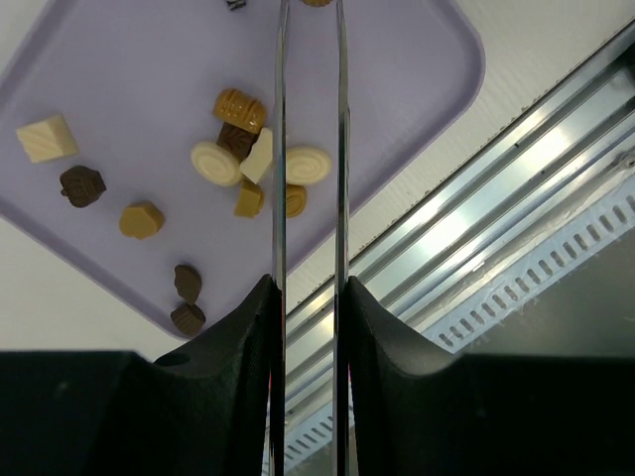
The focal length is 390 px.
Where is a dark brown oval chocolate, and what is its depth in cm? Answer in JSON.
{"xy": [82, 182], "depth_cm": 25.8}
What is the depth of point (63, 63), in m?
0.243
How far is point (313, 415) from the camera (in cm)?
36.6
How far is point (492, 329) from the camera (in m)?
0.332
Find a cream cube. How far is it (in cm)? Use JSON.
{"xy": [47, 139], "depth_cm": 24.7}
